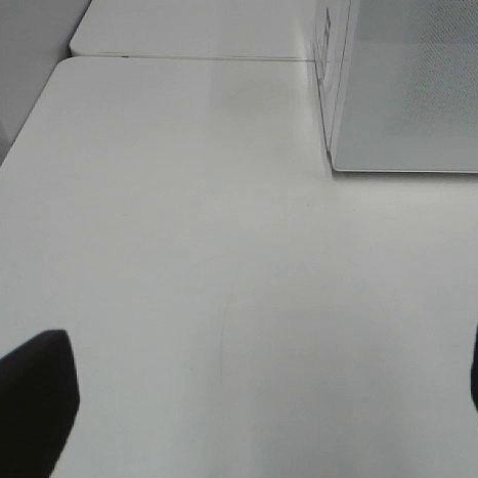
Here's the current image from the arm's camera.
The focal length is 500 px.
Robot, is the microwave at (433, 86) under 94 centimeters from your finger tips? Yes
